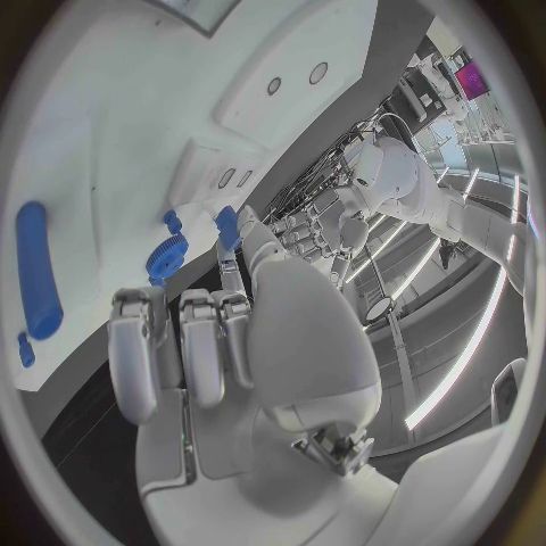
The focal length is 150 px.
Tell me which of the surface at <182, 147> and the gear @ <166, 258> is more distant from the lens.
The gear @ <166, 258>

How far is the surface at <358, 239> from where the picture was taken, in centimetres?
19.2 centimetres

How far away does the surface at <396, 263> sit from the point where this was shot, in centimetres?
341.9 centimetres

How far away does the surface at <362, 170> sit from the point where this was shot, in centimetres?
15.8 centimetres

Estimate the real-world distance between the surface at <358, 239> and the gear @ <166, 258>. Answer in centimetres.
25.3 centimetres

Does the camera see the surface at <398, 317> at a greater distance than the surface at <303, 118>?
Yes

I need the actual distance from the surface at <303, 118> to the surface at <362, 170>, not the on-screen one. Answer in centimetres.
9.0 centimetres

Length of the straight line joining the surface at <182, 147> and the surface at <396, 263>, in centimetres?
495.5 centimetres

